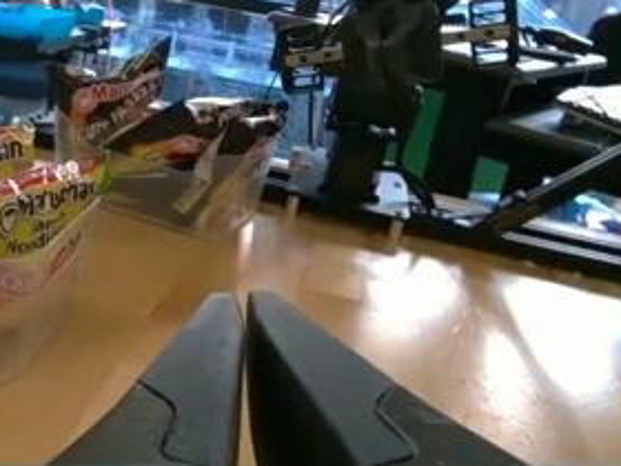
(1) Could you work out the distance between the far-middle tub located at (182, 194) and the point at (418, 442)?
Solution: About 583 millimeters.
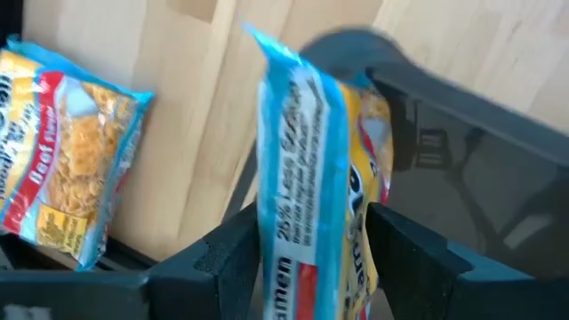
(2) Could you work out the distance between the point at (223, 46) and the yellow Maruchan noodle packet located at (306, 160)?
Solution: About 139 millimeters.
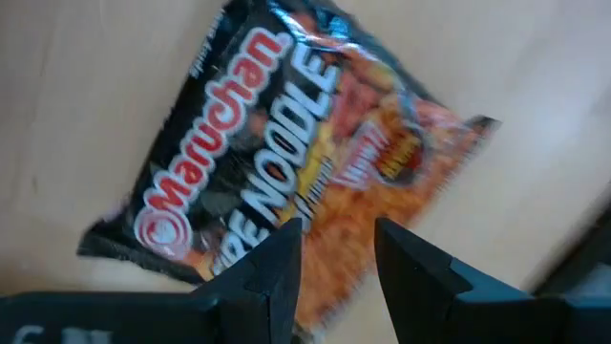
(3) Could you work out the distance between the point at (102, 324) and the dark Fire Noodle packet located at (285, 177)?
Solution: About 93 millimeters.
